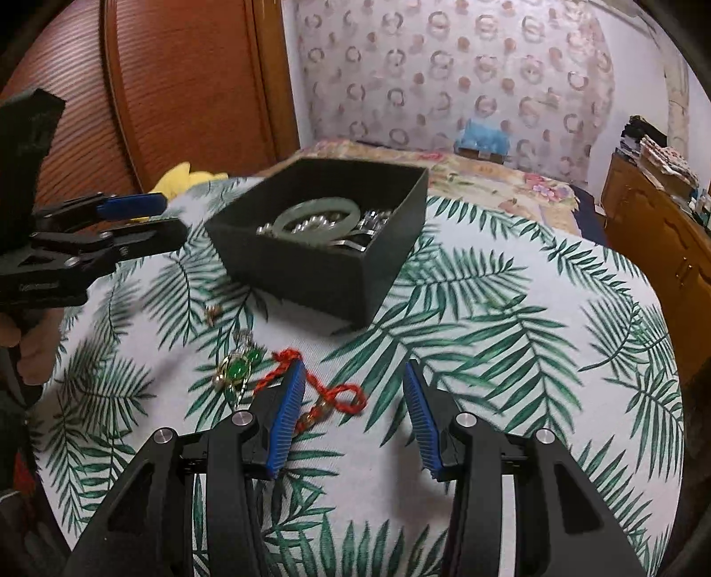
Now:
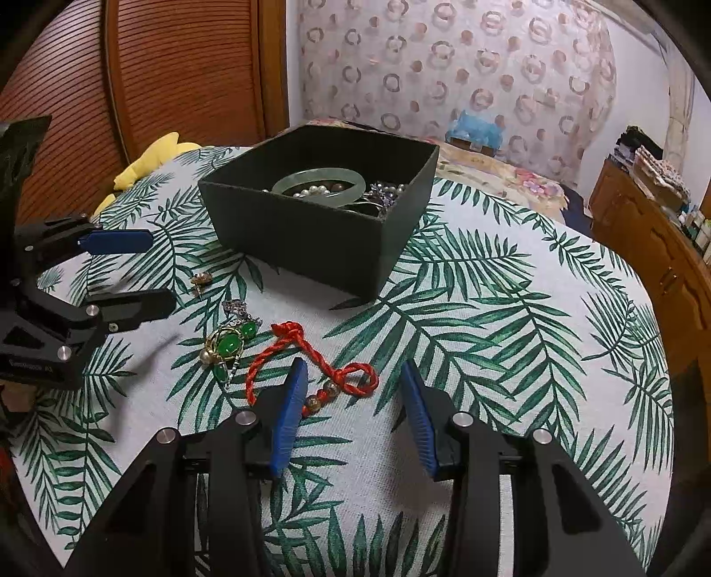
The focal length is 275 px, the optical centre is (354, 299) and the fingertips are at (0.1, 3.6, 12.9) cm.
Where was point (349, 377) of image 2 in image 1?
[342, 397]
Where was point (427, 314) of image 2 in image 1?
[418, 336]
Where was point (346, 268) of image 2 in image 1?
[339, 298]
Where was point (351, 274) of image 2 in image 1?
[344, 304]
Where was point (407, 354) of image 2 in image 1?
[396, 375]
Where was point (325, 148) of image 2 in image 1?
[322, 179]
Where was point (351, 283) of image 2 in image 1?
[345, 311]
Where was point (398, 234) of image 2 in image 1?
[388, 262]
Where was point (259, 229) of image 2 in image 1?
[261, 265]
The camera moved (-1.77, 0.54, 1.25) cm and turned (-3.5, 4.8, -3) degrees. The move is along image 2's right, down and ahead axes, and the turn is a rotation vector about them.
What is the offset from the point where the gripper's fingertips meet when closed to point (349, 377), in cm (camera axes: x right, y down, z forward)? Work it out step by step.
In image 1: (342, 397)
Lens distortion: small
With the camera's turn undone = (342, 397) rotated by (3.5, -4.8, 3) degrees = (315, 378)
Parallax in x = 315 - 349 = -34 px
Pixels from centre = 315 - 354 = -39 px
Depth = (focal length * move right - pixels from centre * move ahead) / parallax = (275 * (-1.77) - (-39) * 1.25) / (-34) = (-486.75 - (-48.75)) / (-34) = -438 / (-34) = 12.9 cm
Right of the camera = (x - centre x) * depth / focal length = (349 - 354) * 12.9 / 275 = -0.2 cm
Down from the camera = (y - centre y) * depth / focal length = (377 - 299) * 12.9 / 275 = 3.7 cm
From the fingertips = (right, down, depth) - fingertips = (-0.2, 3.7, 12.9) - (0.1, 3.6, 12.9) = (-0.3, 0.1, 0.0) cm
Between the fingers? yes
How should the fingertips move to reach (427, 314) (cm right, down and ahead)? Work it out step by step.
In image 1: (418, 336)
Lens distortion: small
With the camera's turn undone = (418, 336) rotated by (3.5, -4.8, 3) degrees = (392, 321)
Parallax in x = 392 - 427 = -35 px
Pixels from centre = 392 - 354 = 38 px
Depth = (focal length * move right - pixels from centre * move ahead) / parallax = (275 * (-1.77) - 38 * 1.25) / (-35) = (-486.75 - 47.5) / (-35) = -534.25 / (-35) = 15.3 cm
Right of the camera: about 4.2 cm
Down from the camera: about 0.9 cm
From the fingertips = (right, down, depth) - fingertips = (4.2, 0.9, 15.3) - (0.1, 3.6, 12.9) = (4.1, -2.7, 2.4) cm
Between the fingers? no
